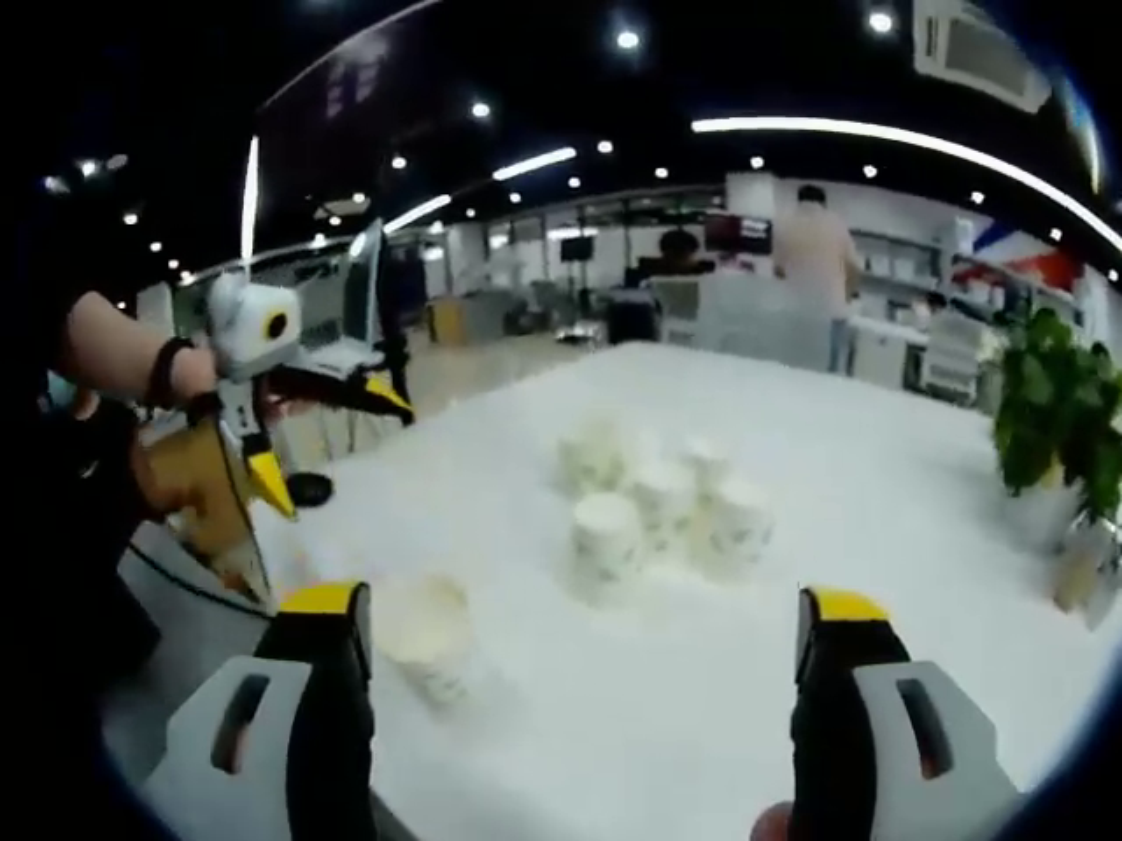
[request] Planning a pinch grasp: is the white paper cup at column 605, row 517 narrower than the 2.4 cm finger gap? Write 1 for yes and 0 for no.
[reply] 0
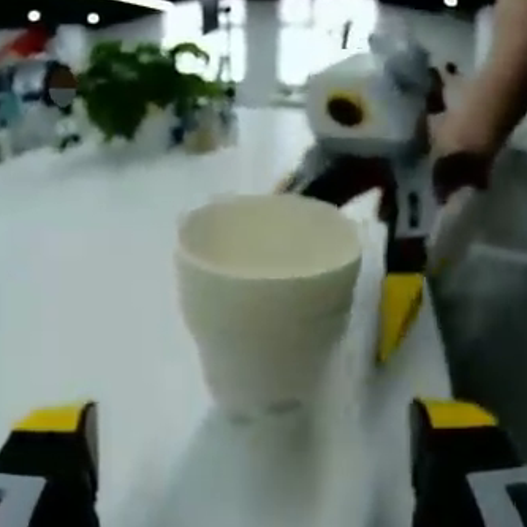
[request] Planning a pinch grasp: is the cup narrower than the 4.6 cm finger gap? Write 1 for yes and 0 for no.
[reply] 0
